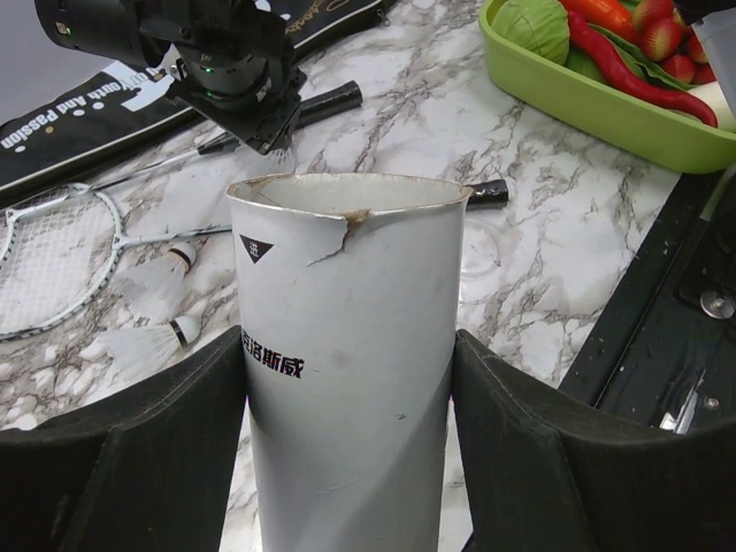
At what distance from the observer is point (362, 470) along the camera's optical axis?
117mm

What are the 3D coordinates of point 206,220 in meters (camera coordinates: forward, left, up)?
(0.498, 0.183, 0.068)

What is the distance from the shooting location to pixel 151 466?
0.078 meters

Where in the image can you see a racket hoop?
(46, 259)

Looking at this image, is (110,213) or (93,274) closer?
(93,274)

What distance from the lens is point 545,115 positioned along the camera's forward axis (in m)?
0.558

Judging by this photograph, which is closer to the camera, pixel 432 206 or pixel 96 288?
pixel 432 206

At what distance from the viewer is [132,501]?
0.072 m

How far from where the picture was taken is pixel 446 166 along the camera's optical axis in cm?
52.5

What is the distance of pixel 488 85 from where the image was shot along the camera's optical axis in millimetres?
587

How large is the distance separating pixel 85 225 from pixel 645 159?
0.642 metres

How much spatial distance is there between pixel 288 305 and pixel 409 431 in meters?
0.047

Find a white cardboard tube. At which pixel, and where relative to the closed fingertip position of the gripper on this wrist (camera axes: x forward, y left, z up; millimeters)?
(346, 346), offset (-42, -1, 3)

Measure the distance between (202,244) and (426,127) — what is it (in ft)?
0.982

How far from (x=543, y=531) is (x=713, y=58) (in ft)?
1.019

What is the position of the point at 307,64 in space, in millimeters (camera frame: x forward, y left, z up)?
(615, 87, 297)

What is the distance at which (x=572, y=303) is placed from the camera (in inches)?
17.31

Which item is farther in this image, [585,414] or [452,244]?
[452,244]

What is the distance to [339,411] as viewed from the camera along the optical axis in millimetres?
111
